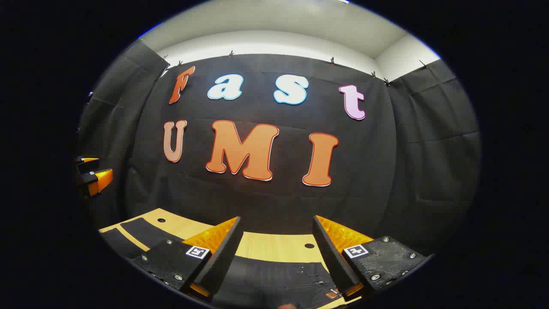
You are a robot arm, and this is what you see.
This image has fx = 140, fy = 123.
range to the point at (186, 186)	64.7cm
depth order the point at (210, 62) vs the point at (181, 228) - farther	the point at (210, 62)
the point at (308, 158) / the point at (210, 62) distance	95.8cm
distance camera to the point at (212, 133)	63.7cm
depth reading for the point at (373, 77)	70.9cm
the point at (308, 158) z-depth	68.0cm
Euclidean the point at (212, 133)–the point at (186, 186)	37.2cm
